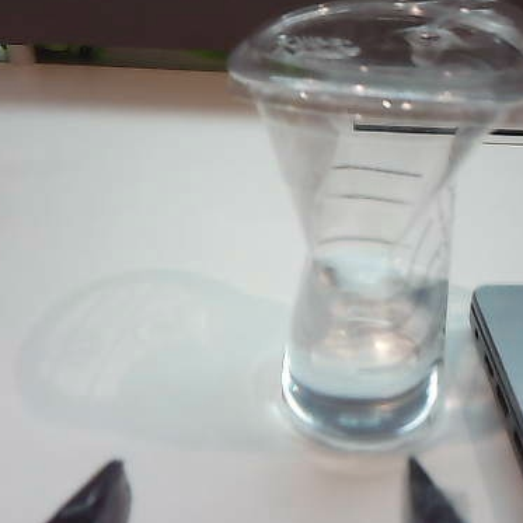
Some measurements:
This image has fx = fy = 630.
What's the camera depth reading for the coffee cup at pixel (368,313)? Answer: 22.0 cm
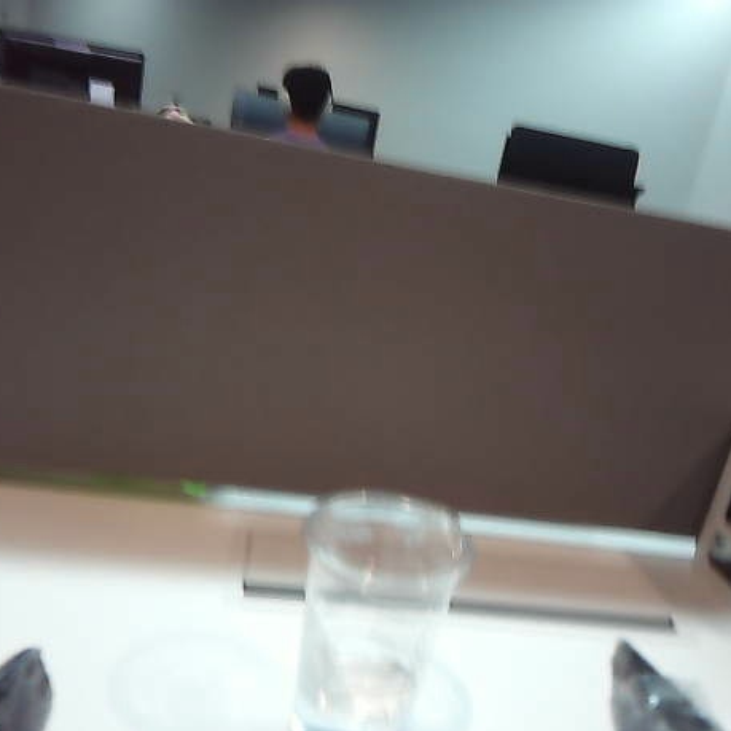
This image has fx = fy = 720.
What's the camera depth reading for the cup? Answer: 37.6 cm
